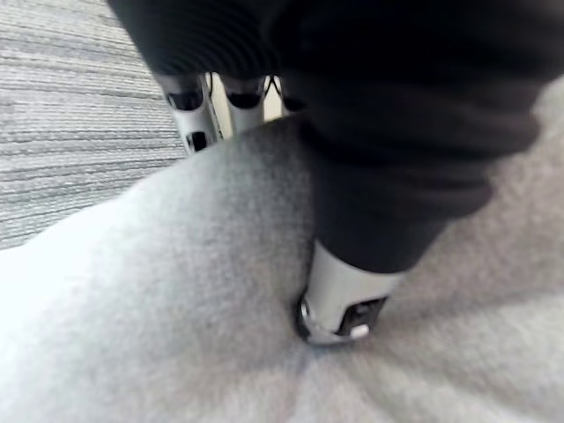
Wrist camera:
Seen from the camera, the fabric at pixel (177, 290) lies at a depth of 7.6 centimetres.
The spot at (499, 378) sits 7.4 centimetres from the camera.
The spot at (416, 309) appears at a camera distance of 8.6 centimetres.
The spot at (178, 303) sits 7.6 centimetres from the camera.
